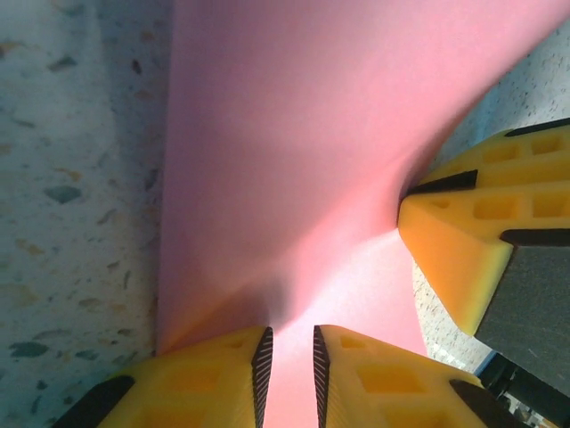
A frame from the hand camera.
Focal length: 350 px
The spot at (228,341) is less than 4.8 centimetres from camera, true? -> no
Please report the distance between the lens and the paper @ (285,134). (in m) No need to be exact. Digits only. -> 0.07
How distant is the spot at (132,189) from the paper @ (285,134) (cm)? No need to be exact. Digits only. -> 3
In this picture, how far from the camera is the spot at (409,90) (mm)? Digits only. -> 90
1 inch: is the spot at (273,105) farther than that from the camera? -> yes
